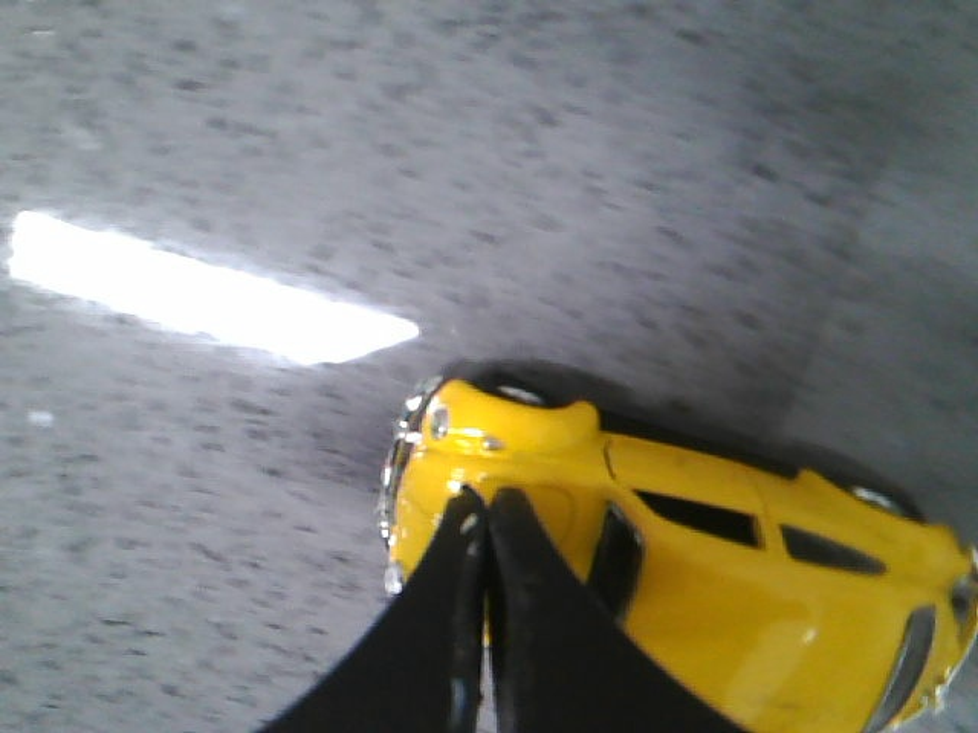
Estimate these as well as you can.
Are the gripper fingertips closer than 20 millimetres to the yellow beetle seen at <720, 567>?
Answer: No.
